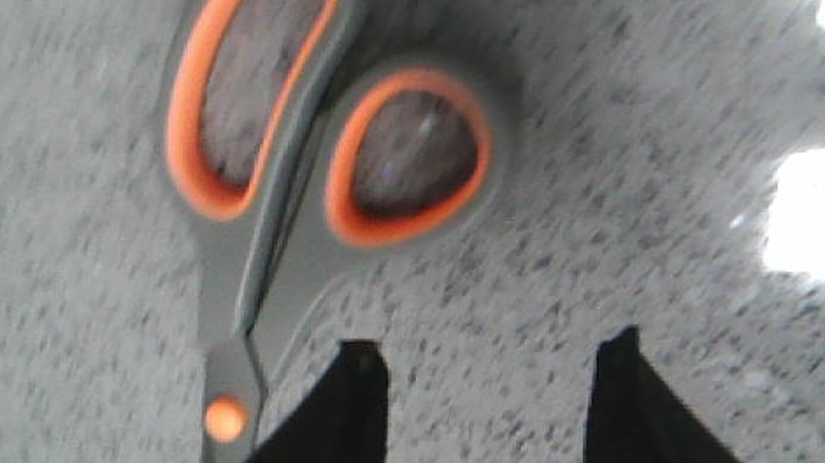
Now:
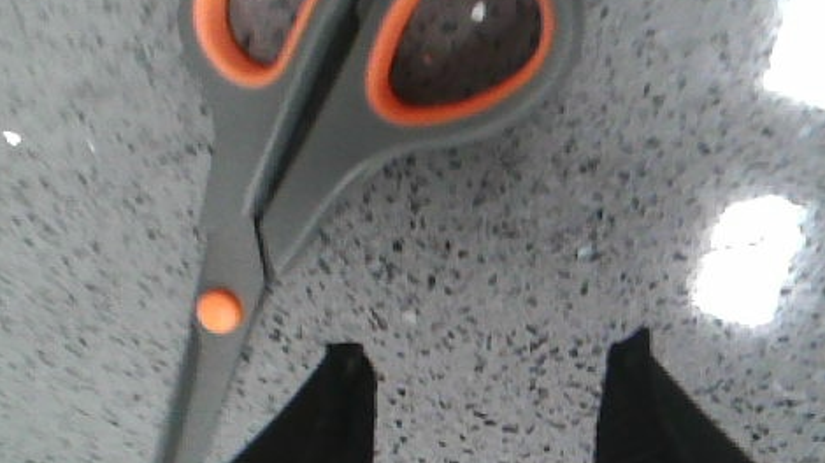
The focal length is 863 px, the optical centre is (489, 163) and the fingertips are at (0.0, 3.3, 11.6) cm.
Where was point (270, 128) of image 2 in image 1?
[246, 253]
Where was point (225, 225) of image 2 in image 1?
[219, 343]
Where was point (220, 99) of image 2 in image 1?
[201, 226]
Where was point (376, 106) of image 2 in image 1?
[336, 231]
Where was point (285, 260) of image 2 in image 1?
[276, 371]
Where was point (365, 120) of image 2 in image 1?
[329, 244]
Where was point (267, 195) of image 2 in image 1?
[253, 311]
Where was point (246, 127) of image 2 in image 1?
[225, 253]
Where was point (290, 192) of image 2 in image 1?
[273, 309]
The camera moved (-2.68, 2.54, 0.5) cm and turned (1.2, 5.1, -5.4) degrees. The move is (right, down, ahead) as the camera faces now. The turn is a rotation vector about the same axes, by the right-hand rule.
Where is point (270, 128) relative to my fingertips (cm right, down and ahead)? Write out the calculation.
Match in image 1: (246, 253)
Lens distortion: small
Corrected for the turn = (246, 253) rotated by (-1.2, -5.1, 5.4) degrees = (152, 247)
Disparity in y = 247 − 128 = 119 px
Pixels from centre = 247 − 163 = 84 px
Depth = (focal length × move down − pixels from centre × move ahead) / disparity = (863 × 2.54 − 84 × 0.5) / 119 = (2192.02 − 42) / 119 = 2150.02 / 119 = 18.1 cm
Right of the camera = (x − centre x) × depth / focal length = (270 − 489) × 18.1 / 863 = -4.6 cm
Down from the camera = (y − centre y) × depth / focal length = (128 − 163) × 18.1 / 863 = -0.7 cm
Offset = (right, down, depth) − fingertips = (-4.6, -0.7, 18.1) − (0.0, 3.3, 11.6) = (-4.6, -4.0, 6.5) cm
Would closing now pinch that exact spot? no
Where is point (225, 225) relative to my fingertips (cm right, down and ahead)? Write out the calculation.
Match in image 1: (219, 343)
Lens distortion: small
Corrected for the turn = (219, 343) rotated by (-1.2, -5.1, 5.4) degrees = (113, 337)
Disparity in x = 113 − 225 = -112 px
Pixels from centre = 113 − 489 = -376 px
Depth = (focal length × move right − pixels from centre × move ahead) / disparity = (863 × (-2.68) − (-376) × 0.5) / (-112) = (-2312.84 − (-188)) / (-112) = -2124.84 / (-112) = 19.0 cm
Right of the camera = (x − centre x) × depth / focal length = (225 − 489) × 19.0 / 863 = -5.8 cm
Down from the camera = (y − centre y) × depth / focal length = (225 − 163) × 19.0 / 863 = 1.4 cm
Offset = (right, down, depth) − fingertips = (-5.8, 1.4, 19.0) − (0.0, 3.3, 11.6) = (-5.8, -1.9, 7.4) cm
Would closing now pinch that exact spot? no
